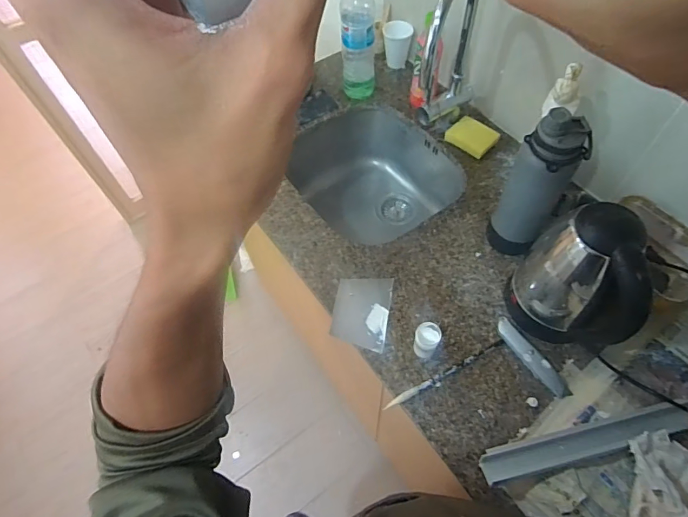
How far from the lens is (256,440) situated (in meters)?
1.522

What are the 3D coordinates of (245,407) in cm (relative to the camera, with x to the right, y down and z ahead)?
(-35.6, 54.3, 154.4)

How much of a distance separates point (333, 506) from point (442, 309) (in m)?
1.007

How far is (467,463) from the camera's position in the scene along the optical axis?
24.48 inches

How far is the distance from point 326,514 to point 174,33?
158.3 cm

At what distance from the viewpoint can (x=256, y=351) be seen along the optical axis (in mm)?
1595

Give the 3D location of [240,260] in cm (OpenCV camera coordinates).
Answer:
(-45.0, 0.8, 187.0)

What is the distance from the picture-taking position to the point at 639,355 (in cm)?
67.2

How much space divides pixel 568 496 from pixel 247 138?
0.636 m

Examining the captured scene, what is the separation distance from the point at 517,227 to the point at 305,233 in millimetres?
404

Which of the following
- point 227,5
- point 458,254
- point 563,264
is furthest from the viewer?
point 458,254

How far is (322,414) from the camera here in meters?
1.488

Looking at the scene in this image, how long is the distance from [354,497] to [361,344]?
3.012 feet

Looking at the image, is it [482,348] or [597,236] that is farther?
[482,348]

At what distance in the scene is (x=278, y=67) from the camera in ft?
0.388

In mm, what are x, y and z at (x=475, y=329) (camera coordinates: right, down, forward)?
(232, 126, 734)

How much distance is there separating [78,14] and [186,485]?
0.849 ft

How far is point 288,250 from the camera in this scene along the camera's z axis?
836 millimetres

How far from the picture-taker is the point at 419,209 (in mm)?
1160

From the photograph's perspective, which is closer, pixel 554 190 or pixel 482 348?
pixel 554 190

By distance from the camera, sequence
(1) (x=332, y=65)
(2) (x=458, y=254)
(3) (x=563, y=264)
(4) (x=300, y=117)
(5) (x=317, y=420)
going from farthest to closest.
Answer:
1. (5) (x=317, y=420)
2. (1) (x=332, y=65)
3. (4) (x=300, y=117)
4. (2) (x=458, y=254)
5. (3) (x=563, y=264)

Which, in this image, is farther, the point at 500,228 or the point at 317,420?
the point at 317,420

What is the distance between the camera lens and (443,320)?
0.744 meters
